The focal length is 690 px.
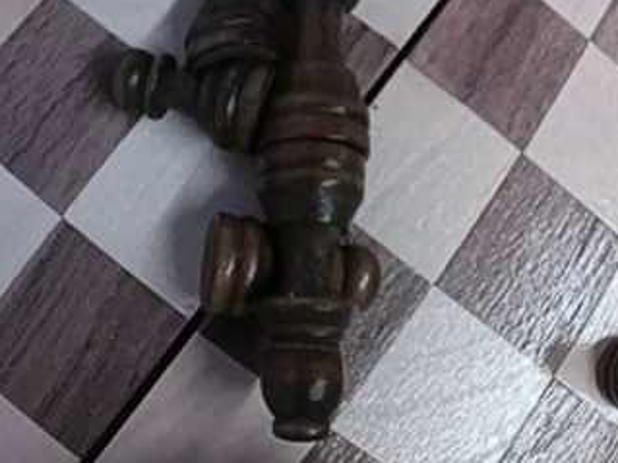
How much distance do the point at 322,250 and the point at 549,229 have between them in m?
0.049

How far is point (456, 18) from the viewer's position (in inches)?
4.94

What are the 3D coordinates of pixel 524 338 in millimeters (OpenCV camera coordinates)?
(39, 20, 121)

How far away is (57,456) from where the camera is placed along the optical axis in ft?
0.349

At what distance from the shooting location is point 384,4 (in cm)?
12.4

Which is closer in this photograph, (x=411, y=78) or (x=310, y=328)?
(x=310, y=328)

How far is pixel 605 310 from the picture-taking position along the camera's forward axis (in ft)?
0.407

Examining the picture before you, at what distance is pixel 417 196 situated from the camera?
4.74 inches

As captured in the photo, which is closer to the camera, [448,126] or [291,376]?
[291,376]

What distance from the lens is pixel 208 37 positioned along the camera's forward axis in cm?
10.4

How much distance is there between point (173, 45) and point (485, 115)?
5.9cm

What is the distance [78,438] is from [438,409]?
62 mm

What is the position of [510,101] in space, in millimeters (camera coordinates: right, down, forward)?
(39, -24, 125)

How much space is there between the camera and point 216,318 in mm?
113

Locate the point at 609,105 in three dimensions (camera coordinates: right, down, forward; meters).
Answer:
(0.061, -0.025, 0.129)

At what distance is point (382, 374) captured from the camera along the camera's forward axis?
0.381 feet

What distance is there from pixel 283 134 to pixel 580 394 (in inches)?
2.94

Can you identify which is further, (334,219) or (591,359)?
(591,359)

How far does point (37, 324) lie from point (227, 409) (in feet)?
0.114

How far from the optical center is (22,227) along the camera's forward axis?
11.0 cm

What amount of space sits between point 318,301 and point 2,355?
2.16 inches
